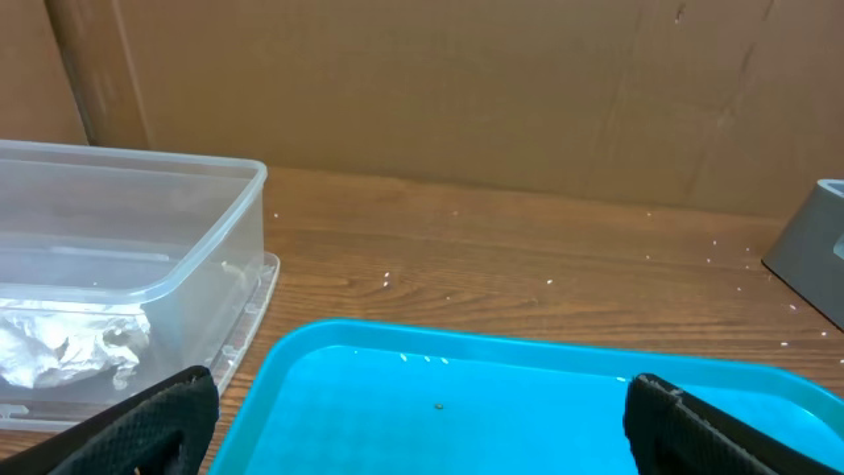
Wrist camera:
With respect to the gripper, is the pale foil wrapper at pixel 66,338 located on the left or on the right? left
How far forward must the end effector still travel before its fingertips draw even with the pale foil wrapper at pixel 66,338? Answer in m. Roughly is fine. 0.13
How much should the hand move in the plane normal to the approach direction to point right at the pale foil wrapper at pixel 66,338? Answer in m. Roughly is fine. 0.21 to the left, 0.09 down
